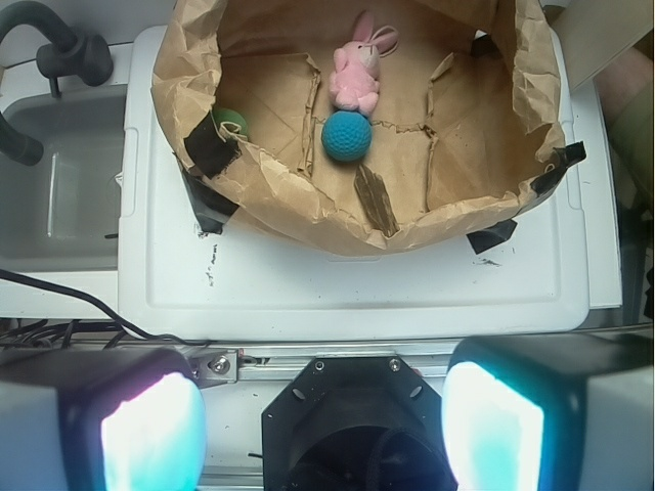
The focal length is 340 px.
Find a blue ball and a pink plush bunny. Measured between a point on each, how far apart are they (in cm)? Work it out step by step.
Blue ball: pixel (346, 135), depth: about 26.2 cm
Pink plush bunny: pixel (353, 79), depth: about 26.5 cm
Offset in the image plane: about 4.7 cm
Depth offset = 26.5 - 26.2 = 0.3 cm
Total distance = sqrt(offset in the image plane^2 + depth offset^2) = sqrt(4.7^2 + 0.3^2) = 4.7 cm
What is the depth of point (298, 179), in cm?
17.2
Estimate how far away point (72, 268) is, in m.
0.306
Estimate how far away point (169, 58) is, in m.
0.199
